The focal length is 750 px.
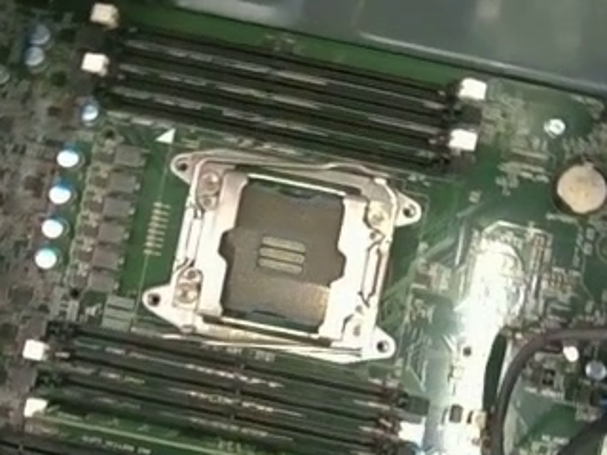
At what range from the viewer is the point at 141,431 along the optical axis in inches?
11.65

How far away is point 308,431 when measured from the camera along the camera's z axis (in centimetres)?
30.0

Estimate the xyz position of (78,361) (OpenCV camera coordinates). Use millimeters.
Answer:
(-90, 54, 292)

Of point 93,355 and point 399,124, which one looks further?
point 399,124

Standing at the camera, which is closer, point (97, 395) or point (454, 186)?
point (97, 395)

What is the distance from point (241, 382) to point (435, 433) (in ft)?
0.268

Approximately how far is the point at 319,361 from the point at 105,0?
0.571 feet

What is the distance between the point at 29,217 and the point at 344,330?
0.452ft

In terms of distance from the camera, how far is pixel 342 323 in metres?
0.304

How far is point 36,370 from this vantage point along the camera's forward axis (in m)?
0.282

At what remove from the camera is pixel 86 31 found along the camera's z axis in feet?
1.003

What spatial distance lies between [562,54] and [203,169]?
0.146m

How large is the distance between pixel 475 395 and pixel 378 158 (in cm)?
10.5

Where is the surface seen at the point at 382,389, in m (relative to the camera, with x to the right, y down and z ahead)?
(0.032, 0.066, 0.304)

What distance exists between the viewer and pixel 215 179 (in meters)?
0.303

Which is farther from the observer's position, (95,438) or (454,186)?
(454,186)

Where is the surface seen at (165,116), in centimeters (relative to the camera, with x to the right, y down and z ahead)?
(-5.7, -4.6, 30.9)

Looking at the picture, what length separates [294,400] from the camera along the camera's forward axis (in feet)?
0.982

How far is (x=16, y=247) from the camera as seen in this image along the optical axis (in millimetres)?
300

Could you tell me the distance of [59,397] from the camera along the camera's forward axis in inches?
11.37
